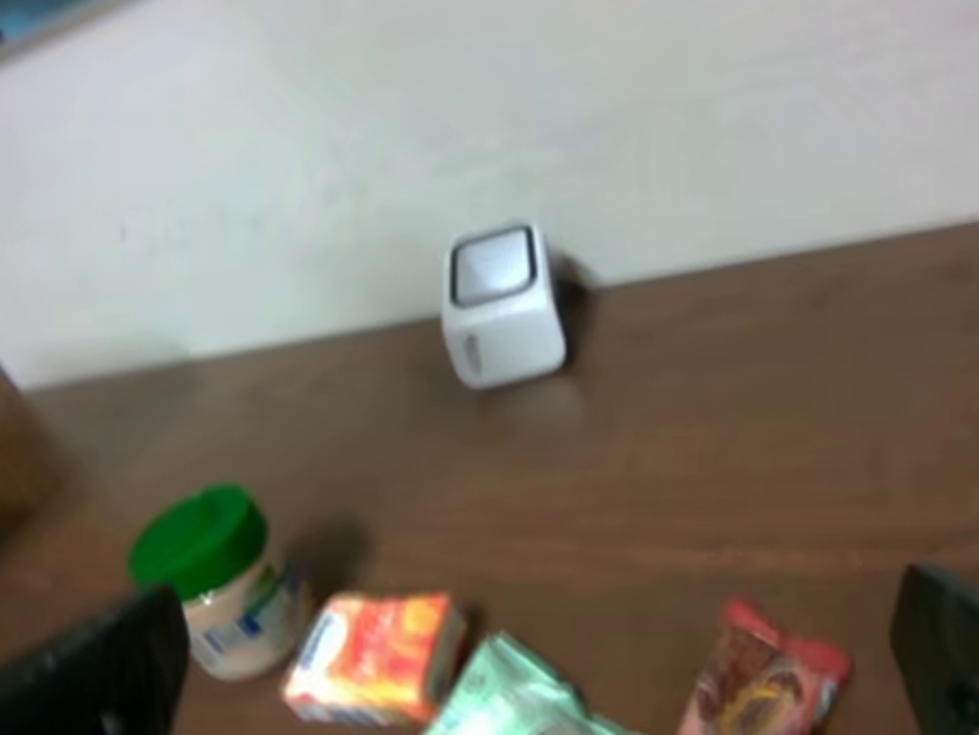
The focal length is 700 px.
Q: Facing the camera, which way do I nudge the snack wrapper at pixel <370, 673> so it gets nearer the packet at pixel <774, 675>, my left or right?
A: left
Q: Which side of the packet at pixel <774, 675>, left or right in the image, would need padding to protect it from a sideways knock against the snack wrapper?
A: left
